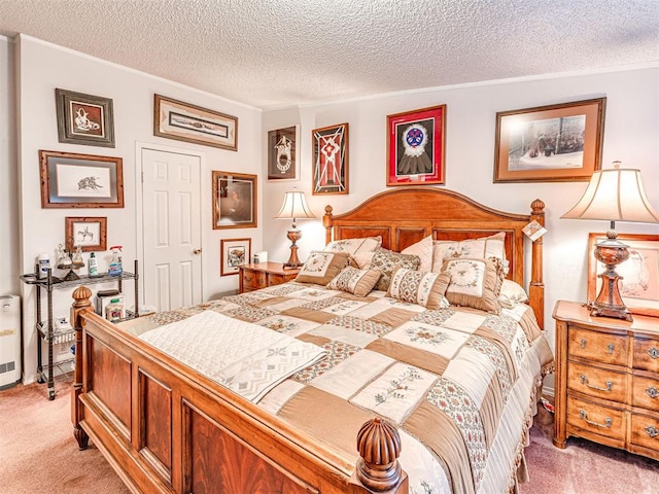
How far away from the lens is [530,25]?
2117 mm

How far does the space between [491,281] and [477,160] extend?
1.19 m

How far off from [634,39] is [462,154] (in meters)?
1.23

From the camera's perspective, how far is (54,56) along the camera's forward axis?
8.97 feet

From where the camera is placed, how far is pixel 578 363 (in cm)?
206

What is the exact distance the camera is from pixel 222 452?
1.07 m

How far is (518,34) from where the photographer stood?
2.22 m

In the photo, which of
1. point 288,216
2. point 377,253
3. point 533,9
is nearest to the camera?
point 533,9

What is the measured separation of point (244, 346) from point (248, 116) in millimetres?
3367

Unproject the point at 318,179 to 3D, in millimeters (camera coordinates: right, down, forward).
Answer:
(-118, -734, 3916)

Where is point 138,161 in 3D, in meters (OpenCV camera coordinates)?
(-1.74, -0.78, 3.28)

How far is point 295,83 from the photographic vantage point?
3305 mm

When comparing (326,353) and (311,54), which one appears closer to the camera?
(326,353)

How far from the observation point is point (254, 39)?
96.9 inches

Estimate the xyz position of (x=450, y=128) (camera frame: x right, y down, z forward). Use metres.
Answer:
(1.04, -1.02, 3.09)

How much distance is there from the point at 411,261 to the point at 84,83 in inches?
117

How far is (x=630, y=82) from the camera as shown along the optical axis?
242cm

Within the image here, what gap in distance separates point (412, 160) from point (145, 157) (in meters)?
2.46

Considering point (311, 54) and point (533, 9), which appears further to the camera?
point (311, 54)

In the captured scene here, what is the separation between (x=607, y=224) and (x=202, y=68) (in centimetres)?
333

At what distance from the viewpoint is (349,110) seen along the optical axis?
3652mm

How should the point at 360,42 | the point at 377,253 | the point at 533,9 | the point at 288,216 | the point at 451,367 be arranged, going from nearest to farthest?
1. the point at 451,367
2. the point at 533,9
3. the point at 360,42
4. the point at 377,253
5. the point at 288,216

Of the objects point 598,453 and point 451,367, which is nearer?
point 451,367
